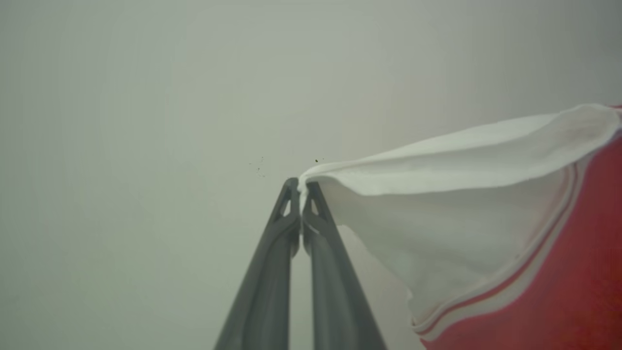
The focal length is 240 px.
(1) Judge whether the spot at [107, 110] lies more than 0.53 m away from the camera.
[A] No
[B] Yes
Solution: [A]
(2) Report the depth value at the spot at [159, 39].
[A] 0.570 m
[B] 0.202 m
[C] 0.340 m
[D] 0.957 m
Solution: [C]
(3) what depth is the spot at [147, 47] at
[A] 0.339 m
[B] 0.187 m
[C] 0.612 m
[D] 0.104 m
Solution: [A]
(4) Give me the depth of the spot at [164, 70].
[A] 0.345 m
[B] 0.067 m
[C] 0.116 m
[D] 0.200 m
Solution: [A]
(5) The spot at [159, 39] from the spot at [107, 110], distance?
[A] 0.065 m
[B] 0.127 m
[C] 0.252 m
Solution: [B]
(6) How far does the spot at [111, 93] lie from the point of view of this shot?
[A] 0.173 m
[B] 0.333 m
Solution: [B]
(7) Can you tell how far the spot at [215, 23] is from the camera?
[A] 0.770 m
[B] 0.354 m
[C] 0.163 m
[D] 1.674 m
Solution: [B]
